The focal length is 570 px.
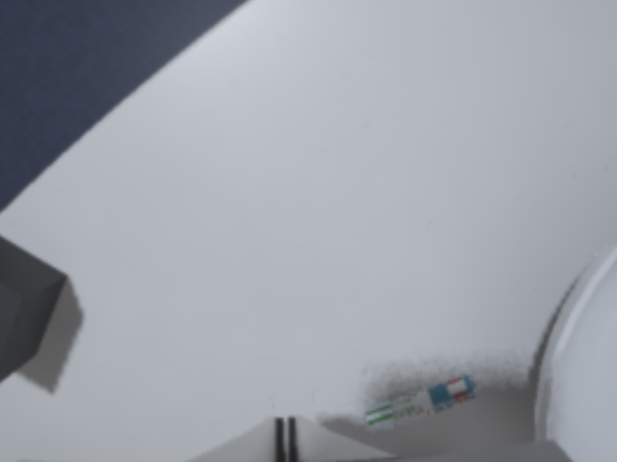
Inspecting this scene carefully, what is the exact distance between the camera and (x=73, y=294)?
0.700ft

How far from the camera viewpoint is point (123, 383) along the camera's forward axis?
0.219 metres

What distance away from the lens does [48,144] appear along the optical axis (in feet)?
3.240

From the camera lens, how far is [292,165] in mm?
208

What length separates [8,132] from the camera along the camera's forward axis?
38.69 inches

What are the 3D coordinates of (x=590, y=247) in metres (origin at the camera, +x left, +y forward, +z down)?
(-0.115, 0.214, 0.007)

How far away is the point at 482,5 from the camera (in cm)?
20.0

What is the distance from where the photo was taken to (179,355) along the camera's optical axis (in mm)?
217

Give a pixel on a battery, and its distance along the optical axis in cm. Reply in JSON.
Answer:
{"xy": [421, 404], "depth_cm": 21.1}

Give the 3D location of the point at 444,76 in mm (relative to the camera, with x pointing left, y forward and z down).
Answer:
(-51, 204, -57)

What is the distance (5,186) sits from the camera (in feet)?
3.272
